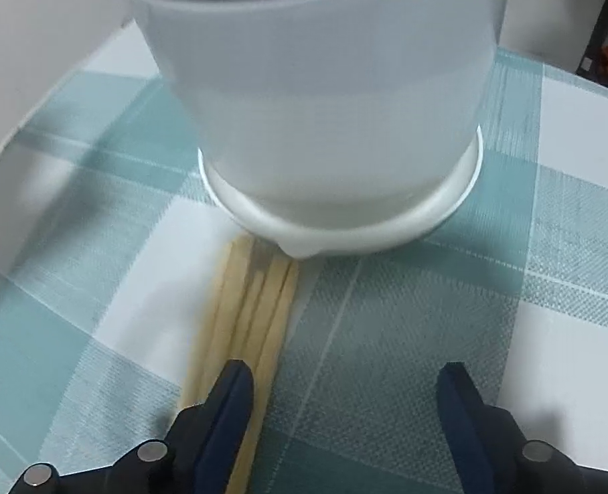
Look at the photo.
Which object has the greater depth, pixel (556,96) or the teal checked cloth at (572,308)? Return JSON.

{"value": "pixel (556,96)"}

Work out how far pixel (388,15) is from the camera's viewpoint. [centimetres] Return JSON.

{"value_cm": 6.7}

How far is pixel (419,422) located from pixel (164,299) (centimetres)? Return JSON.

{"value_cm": 10.1}

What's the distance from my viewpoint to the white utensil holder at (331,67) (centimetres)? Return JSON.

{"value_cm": 7.8}

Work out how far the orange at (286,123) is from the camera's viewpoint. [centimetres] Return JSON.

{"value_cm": null}

